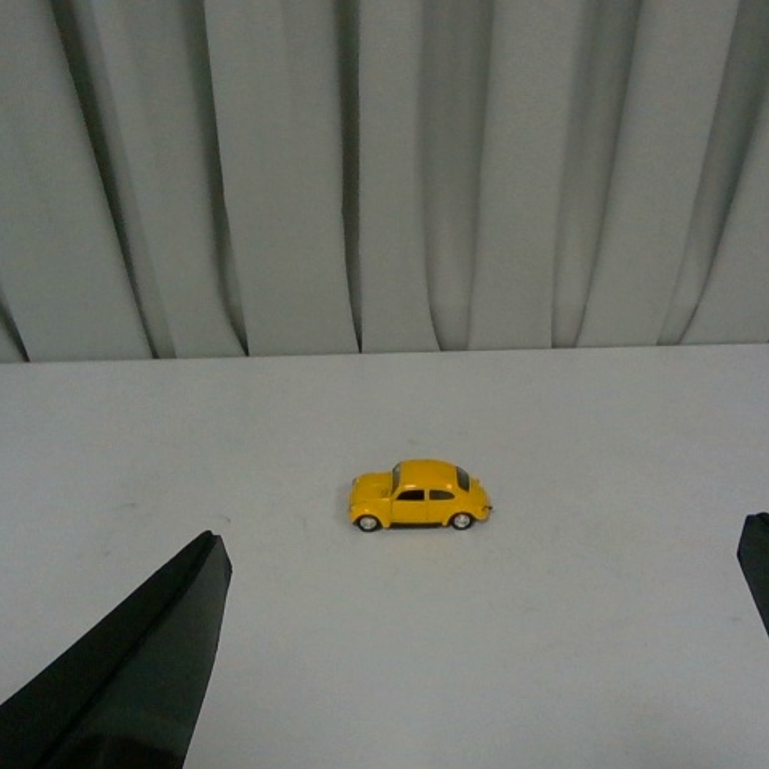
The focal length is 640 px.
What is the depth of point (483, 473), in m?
0.543
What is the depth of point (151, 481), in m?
0.539
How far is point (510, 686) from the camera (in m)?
0.370
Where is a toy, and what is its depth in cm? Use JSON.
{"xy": [426, 492], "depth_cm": 45.8}
